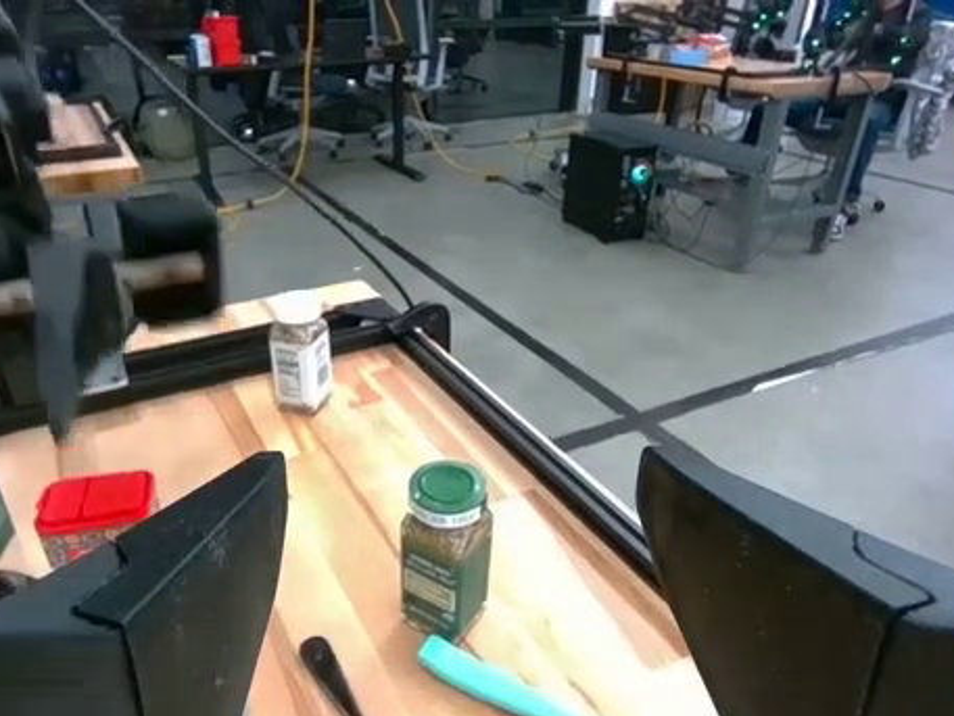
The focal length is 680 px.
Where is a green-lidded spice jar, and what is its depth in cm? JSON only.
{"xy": [447, 522], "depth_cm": 37.2}
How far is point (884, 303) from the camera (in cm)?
292.4
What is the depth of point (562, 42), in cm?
562.0
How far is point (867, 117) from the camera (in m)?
3.14
